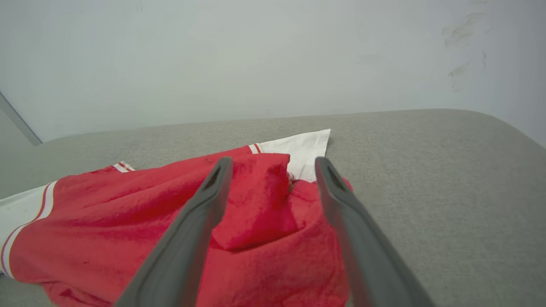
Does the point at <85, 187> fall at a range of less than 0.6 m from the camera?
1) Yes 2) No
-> 1
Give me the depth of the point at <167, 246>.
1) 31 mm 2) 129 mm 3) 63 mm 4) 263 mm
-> 3
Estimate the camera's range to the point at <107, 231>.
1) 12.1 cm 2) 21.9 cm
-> 2
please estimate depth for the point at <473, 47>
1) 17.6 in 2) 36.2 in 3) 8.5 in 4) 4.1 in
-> 1
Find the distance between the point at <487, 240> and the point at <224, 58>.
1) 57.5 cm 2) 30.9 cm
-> 1
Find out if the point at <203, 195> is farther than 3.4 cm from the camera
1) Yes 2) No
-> 1
